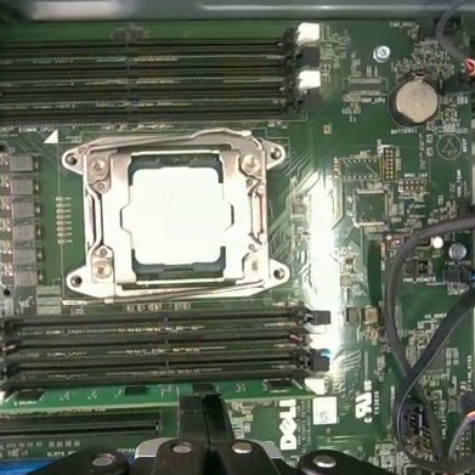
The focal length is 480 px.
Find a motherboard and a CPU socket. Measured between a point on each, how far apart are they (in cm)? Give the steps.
Motherboard: pixel (128, 218), depth ≈ 21.6 cm
CPU socket: pixel (174, 202), depth ≈ 21.6 cm
Gap in the image plane ≈ 2.2 cm
Depth gap = 21.6 - 21.6 = 0.0 cm
Total distance = sqrt(gap in the image plane^2 + depth gap^2) = sqrt(2.2^2 + 0.0^2) = 2.2 cm
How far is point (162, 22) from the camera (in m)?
0.22
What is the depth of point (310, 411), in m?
0.23
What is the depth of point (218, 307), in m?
0.22
